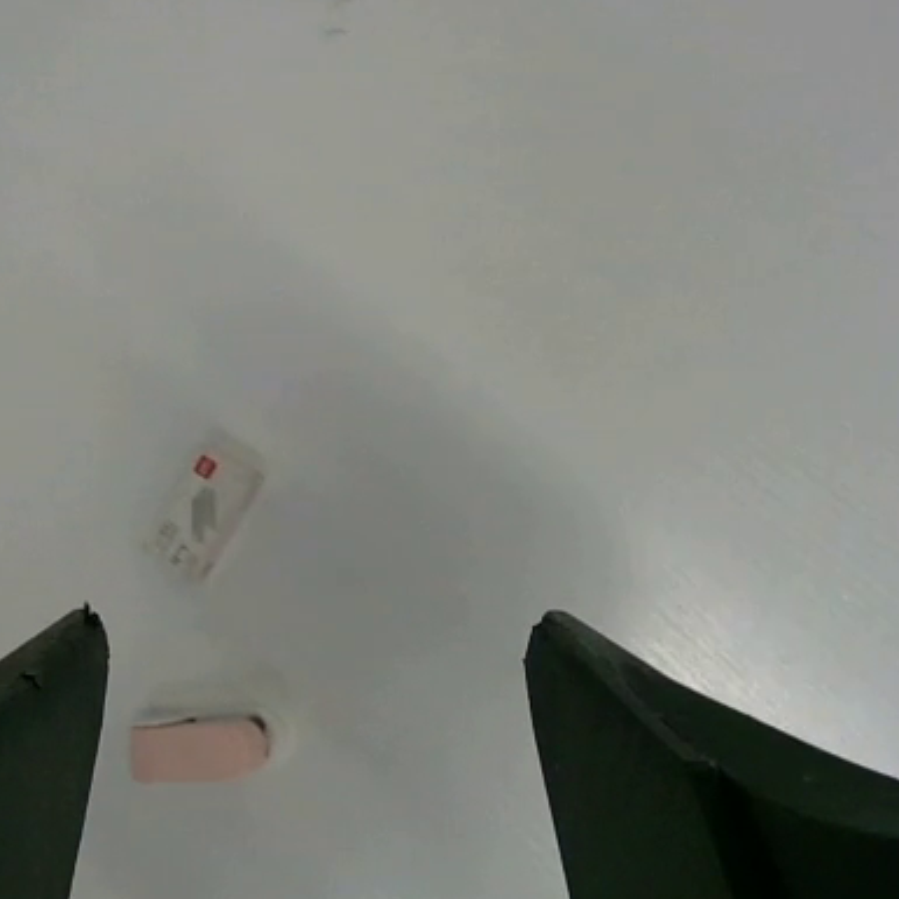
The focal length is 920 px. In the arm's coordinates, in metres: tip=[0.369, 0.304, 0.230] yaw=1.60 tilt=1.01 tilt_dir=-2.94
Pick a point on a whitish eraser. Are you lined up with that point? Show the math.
Whitish eraser: at (206, 505)
Where the gripper would land, going straight down: (476, 621)
Gap right in the image ≈ -0.114 m
Gap up in the image ≈ 0.050 m
Image right, in the arm's axes = (cos(yaw), sin(yaw)) = (cos(1.60), sin(1.60)) = (-0.029, 1.000)
Image up, in the arm's axes = (-sin(yaw), cos(yaw)) = (-1.000, -0.029)
Move = gap right × image right + gap up × image up = -0.114 × (-0.029, 1.000) + 0.050 × (-1.000, -0.029) = (-0.047, -0.115) m
Target = tip + move = (0.369, 0.304) + (-0.047, -0.115) = (0.322, 0.189) m
Distance to move = √((-0.047)² + (-0.115)²) = 0.124 m
Lined up (within 0.02 m)? 0.124 ≥ 0.02, so no
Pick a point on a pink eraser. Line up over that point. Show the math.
Pink eraser: at (199, 748)
Where the gripper would land, going straight down: (476, 621)
Gap right in the image ≈ -0.108 m
Gap up in the image ≈ -0.050 m
Image right, in the arm's axes = (cos(yaw), sin(yaw)) = (cos(1.60), sin(1.60)) = (-0.029, 1.000)
Image up, in the arm's axes = (-sin(yaw), cos(yaw)) = (-1.000, -0.029)
Move = gap right × image right + gap up × image up = -0.108 × (-0.029, 1.000) + (-0.050) × (-1.000, -0.029) = (0.053, -0.107) m
Target = tip + move = (0.369, 0.304) + (0.053, -0.107) = (0.422, 0.197) m
Distance to move = √(0.053² + (-0.107)²) = 0.119 m
Lined up already (within 0.02 m)? 0.119 ≥ 0.02, so no
